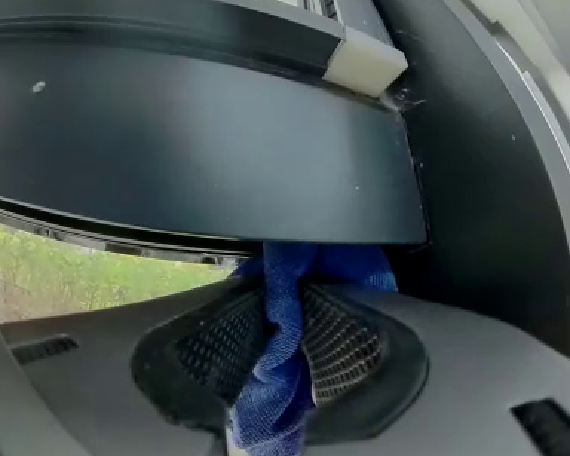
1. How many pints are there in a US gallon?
There are eight US pints in a US gallon.
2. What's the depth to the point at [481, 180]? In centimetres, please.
6.2 centimeters
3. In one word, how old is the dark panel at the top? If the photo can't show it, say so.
Unknown
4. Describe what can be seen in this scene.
A gripper with dark, textured pads has a piece of blue fabric between them. Above it is a smooth dark panel with a pale block near its upper right. On the left, green and yellowish growth is visible below the panel.
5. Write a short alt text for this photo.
A wrist camera view of a gripper holding blue fabric beneath a dark, smooth panel.
